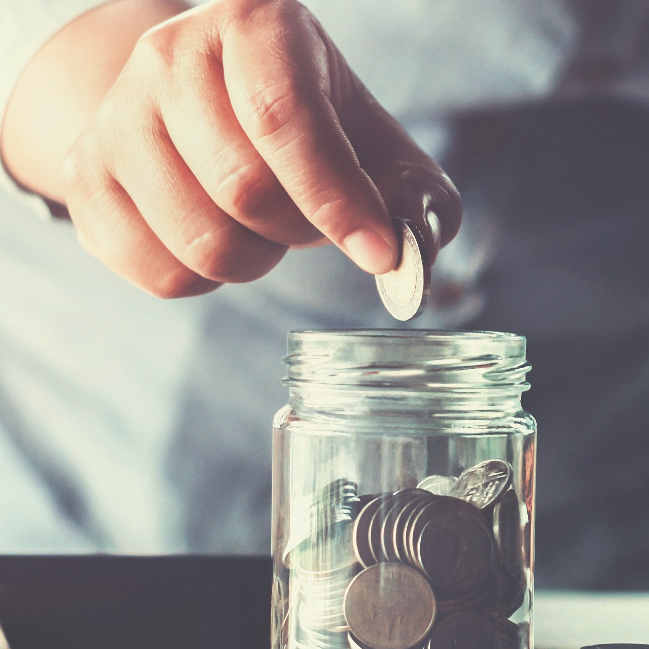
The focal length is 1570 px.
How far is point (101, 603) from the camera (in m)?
0.478
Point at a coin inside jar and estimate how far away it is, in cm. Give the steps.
Location: (390, 606)
Opposite edges: (345, 600), (434, 612)
Apparent size = √((434 − 345)² + (612 − 600)²) = 90 px
Real size ≈ 2.3 cm
Depth = focal length × real size ÷ apparent size = 1570 × 2.3 ÷ 90 = 40.1 cm
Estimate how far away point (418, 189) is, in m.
0.473
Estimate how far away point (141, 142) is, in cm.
47.8
